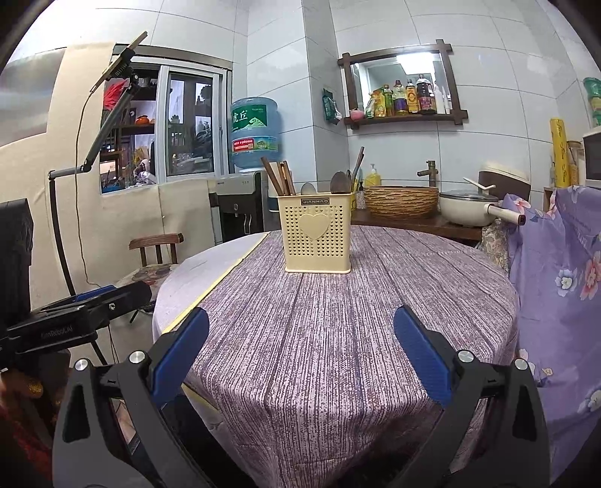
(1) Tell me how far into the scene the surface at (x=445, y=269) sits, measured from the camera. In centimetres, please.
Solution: ~41.1 cm
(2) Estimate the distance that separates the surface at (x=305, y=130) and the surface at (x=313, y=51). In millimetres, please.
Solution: ~545 mm
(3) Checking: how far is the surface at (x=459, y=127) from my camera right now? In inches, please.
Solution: ~37.8 in
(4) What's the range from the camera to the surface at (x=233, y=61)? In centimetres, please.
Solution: ~113.8 cm
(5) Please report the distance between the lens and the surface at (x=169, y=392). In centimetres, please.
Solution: ~6.3 cm
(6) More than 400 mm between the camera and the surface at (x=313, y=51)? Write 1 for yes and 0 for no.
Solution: 1
